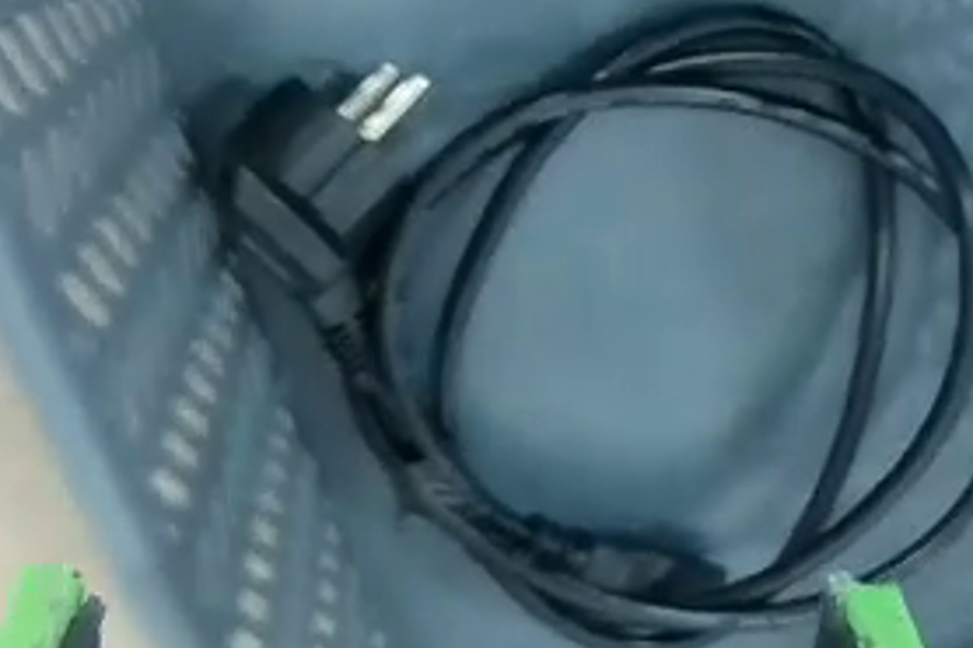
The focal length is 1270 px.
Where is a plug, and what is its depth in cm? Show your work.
Pixel: (306, 176)
Opposite edges: (225, 155), (378, 204)
Apparent span = √((378 - 225)² + (204 - 155)²) = 161 px
Actual span ≈ 3.4 cm
Depth = focal length × actual span / apparent span = 1270 × 3.4 / 161 = 26.8 cm
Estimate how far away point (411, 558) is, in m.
0.327
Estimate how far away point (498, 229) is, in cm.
28.6
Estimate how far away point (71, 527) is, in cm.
31.6
